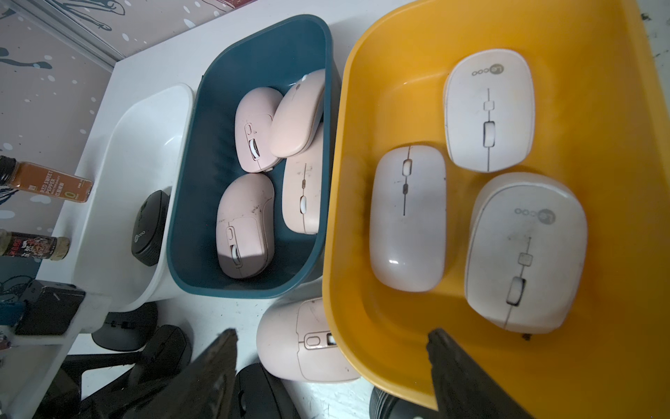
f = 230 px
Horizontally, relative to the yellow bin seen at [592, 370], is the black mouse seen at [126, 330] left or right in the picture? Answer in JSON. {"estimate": "left"}
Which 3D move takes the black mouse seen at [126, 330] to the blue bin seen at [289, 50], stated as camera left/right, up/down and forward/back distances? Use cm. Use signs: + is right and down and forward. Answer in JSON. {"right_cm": 19.6, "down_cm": -29.5, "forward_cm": -2.1}
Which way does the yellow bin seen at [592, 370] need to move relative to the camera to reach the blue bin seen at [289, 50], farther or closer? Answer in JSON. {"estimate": "farther"}
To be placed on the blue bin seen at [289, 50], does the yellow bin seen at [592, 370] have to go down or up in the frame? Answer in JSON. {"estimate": "up"}
